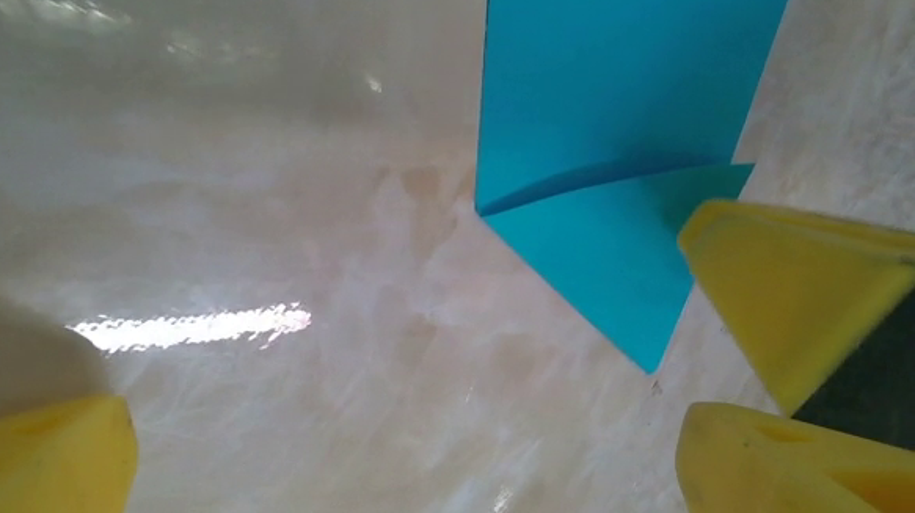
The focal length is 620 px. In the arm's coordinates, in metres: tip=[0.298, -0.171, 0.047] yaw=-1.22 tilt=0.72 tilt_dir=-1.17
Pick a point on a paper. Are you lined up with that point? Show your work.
Paper: at (633, 11)
Going straight down, the gripper lands at: (289, 328)
Offset right in the picture ~ 0.099 m
Offset up in the picture ~ 0.051 m
Picture right, in the arm's axes = (cos(yaw), sin(yaw)) = (cos(-1.22), sin(-1.22)) = (0.344, -0.939)
Picture up, in the arm's axes = (-sin(yaw), cos(yaw)) = (0.939, 0.344)
Move = offset right * picture right + offset up * picture up = 0.099 * (0.344, -0.939) + 0.051 * (0.939, 0.344) = (0.082, -0.075) m
New position = tip + move = (0.298, -0.171) + (0.082, -0.075) = (0.380, -0.246) m
Length of the move = sqrt(0.082**2 + (-0.075)**2) = 0.111 m
Lined up (within 0.02 m)? 0.111 >= 0.02, so no
